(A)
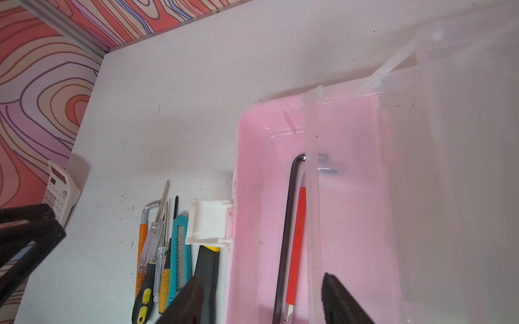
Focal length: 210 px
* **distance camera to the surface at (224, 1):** 0.48 m
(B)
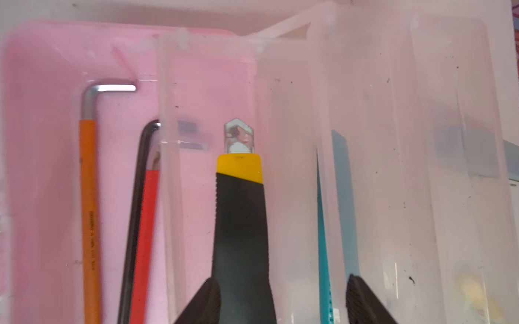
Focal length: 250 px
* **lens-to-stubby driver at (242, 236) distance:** 0.15 m
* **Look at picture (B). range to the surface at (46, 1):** 0.23 m
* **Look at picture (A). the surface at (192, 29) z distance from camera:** 0.50 m
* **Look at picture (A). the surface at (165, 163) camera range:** 0.41 m
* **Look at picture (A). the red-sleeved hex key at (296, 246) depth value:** 0.26 m
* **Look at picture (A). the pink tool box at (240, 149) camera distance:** 0.26 m
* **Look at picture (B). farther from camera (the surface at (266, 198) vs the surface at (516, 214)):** The surface at (516, 214)
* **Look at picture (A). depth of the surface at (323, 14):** 0.35 m
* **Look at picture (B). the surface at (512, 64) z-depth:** 0.33 m
